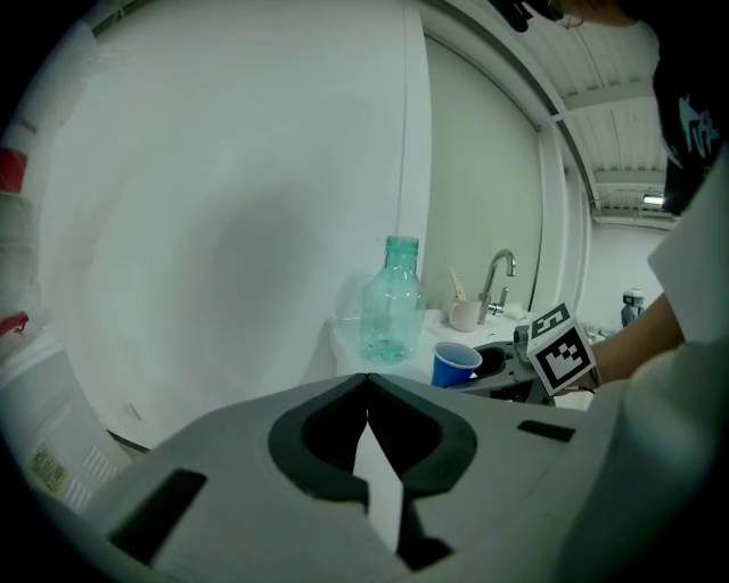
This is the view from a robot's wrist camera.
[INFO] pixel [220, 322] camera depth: 13.0 inches
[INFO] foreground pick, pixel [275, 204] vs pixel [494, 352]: pixel [494, 352]
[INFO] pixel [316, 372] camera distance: 17.0 inches
